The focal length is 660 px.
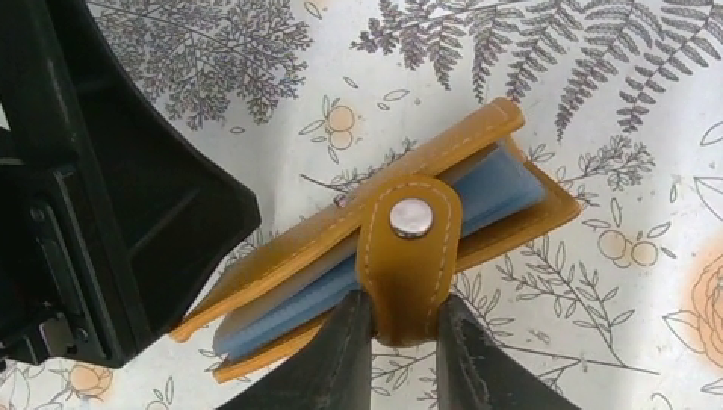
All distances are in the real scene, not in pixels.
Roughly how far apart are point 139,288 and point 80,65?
5.6 cm

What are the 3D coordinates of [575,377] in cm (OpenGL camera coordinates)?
(7.0, -5.6, -20.6)

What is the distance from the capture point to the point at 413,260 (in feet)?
0.462

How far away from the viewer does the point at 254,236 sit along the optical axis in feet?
0.799

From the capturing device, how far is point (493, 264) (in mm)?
219

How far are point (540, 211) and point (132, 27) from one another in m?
0.191

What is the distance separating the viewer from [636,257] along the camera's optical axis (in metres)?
0.206

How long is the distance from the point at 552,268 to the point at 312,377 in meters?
0.138

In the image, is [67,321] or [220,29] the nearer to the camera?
[67,321]

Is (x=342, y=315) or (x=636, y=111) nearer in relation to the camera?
(x=342, y=315)

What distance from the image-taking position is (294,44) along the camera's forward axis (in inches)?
9.91

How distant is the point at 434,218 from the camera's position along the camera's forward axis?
13.9cm

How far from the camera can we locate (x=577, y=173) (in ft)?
0.708

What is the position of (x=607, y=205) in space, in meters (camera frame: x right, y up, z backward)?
(0.082, 0.000, -0.211)

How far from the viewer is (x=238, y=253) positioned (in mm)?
239

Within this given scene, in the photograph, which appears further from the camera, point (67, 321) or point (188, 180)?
point (188, 180)

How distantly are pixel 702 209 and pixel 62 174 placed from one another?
0.183 metres

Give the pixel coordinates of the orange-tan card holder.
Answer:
[474, 200]
